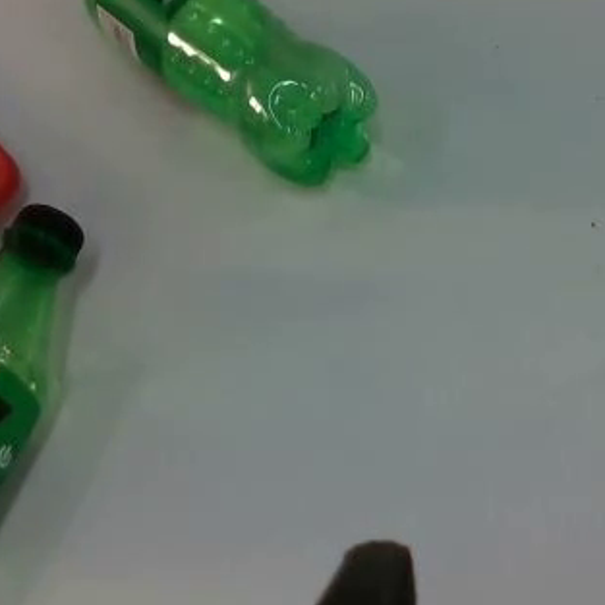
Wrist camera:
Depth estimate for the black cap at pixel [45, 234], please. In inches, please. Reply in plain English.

The distance from the camera to the black cap at pixel [45, 234] is 19.4 inches.

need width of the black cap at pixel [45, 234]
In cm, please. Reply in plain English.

The span of the black cap at pixel [45, 234] from edge to edge is 2.8 centimeters.

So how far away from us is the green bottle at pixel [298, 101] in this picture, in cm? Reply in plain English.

From the lens, the green bottle at pixel [298, 101] is about 52.2 centimeters away.

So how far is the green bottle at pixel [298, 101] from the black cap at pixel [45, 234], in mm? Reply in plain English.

The segment joining the green bottle at pixel [298, 101] and the black cap at pixel [45, 234] has a length of 121 millimeters.

